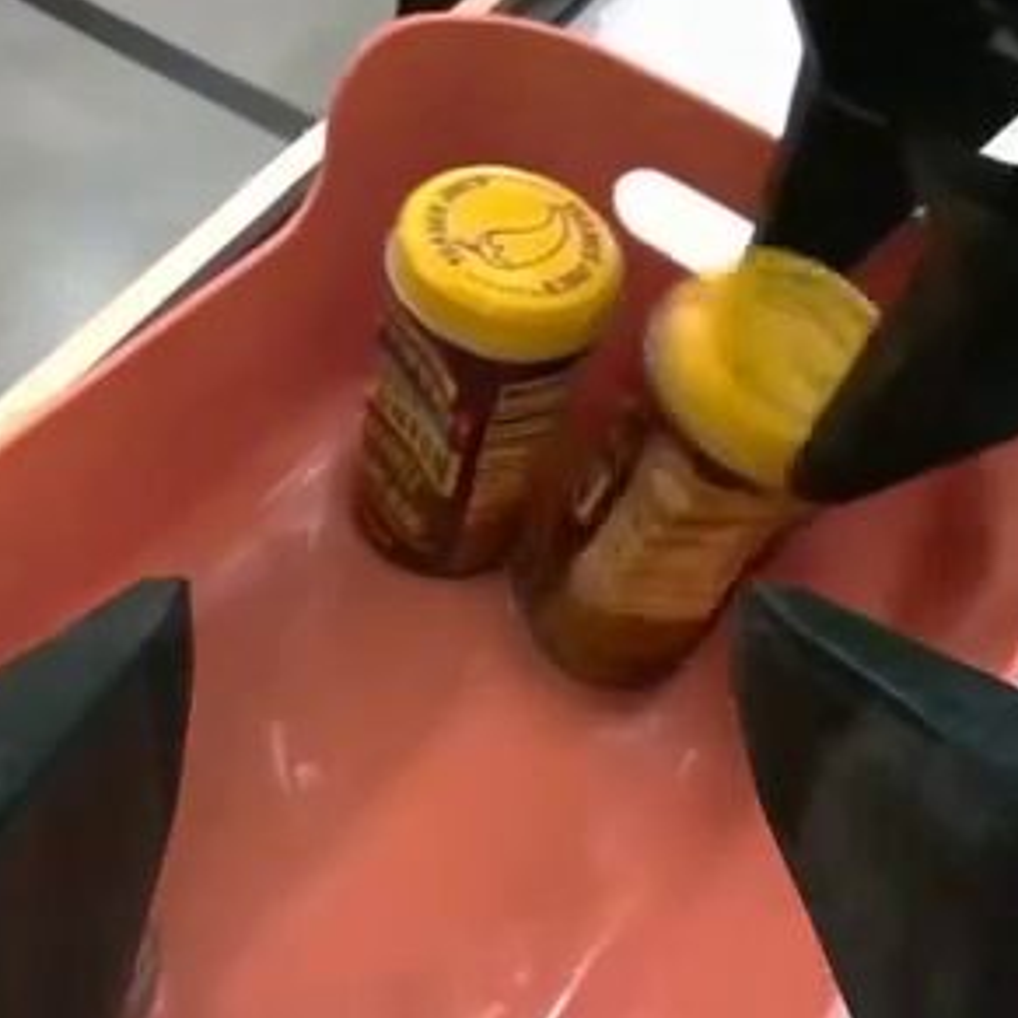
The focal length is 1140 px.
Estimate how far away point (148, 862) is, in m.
0.09
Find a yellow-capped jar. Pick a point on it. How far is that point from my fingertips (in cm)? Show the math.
Where the fingertips would meet: pixel (476, 635), depth ≈ 11.0 cm
Yellow-capped jar: pixel (498, 246), depth ≈ 23.9 cm
Ahead = object depth - fingertip depth = 23.9 - 11.0 = 12.9 cm
Right of the fingertips ≈ 1.7 cm
Down from the fingertips ≈ -5.9 cm
Total distance = sqrt(ahead^2 + right^2 + down^2) = sqrt(12.9^2 + 1.7^2 + (-5.9)^2) = 14.3 cm
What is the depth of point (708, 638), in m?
0.30
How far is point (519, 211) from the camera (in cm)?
24.7
